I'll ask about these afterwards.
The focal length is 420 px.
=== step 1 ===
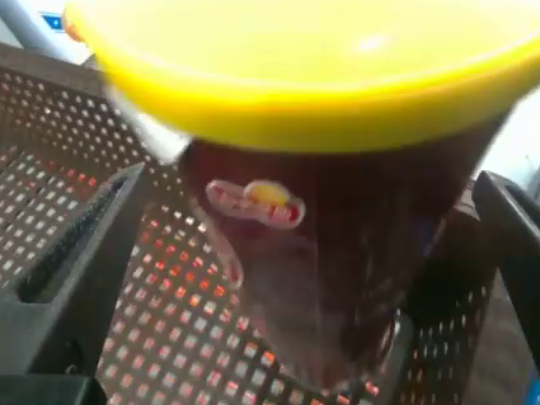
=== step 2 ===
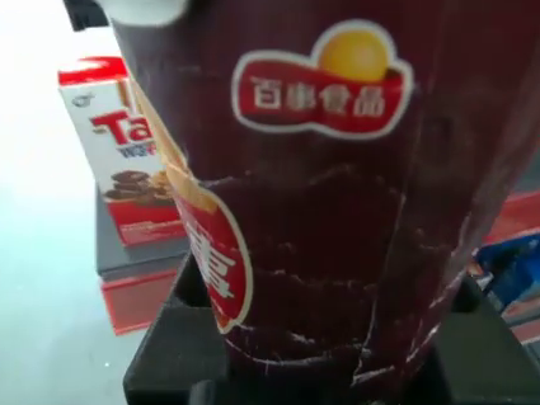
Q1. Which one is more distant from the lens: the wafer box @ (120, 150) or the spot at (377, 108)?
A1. the wafer box @ (120, 150)

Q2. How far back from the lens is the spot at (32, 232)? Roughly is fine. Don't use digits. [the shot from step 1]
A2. three hundred thirty-three millimetres

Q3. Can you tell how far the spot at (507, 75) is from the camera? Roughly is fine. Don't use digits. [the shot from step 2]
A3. forty millimetres

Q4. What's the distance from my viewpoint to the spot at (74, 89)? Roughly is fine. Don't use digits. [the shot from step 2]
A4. two hundred twenty-two millimetres

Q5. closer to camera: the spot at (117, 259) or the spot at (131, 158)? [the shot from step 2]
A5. the spot at (131, 158)

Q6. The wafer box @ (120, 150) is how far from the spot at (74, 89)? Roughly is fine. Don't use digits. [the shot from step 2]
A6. forty-five millimetres

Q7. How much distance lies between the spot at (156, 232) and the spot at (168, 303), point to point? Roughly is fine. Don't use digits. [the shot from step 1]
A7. fifty-eight millimetres

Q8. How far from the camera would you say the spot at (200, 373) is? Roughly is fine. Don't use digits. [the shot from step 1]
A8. two hundred sixty-five millimetres

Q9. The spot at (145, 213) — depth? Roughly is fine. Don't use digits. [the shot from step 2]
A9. three hundred millimetres

